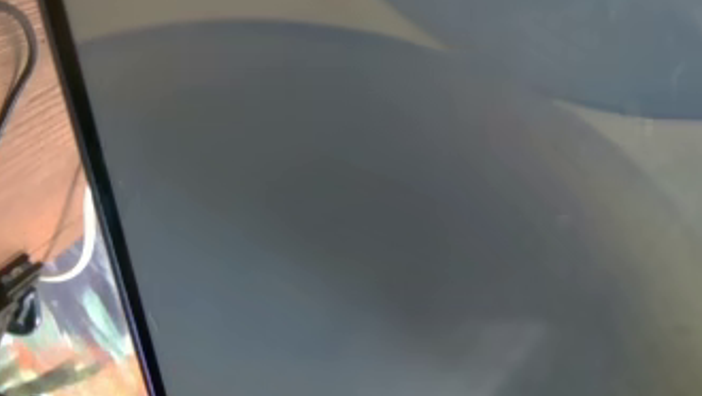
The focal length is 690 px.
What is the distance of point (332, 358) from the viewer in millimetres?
77

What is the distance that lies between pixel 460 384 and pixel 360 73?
36 millimetres

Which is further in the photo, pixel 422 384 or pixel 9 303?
pixel 9 303

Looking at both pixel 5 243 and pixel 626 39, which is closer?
pixel 626 39

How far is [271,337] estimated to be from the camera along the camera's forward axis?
0.08m

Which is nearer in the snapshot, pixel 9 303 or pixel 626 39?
pixel 626 39

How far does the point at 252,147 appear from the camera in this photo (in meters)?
0.07

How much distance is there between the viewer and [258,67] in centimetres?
6.5

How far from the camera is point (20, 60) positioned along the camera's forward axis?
445 millimetres

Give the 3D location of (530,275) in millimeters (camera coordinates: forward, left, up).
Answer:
(69, -19, -8)

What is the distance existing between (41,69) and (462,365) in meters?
0.46

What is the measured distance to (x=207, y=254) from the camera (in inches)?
2.90

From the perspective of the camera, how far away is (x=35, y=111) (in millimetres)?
503

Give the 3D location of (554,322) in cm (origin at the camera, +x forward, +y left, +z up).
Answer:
(7.1, -2.2, -1.3)

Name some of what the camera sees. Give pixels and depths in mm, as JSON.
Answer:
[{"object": "phone", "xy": [513, 303], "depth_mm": 71}]

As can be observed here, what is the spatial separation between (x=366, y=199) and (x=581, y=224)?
2.1 centimetres

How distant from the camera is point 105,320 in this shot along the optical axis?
1.25 metres
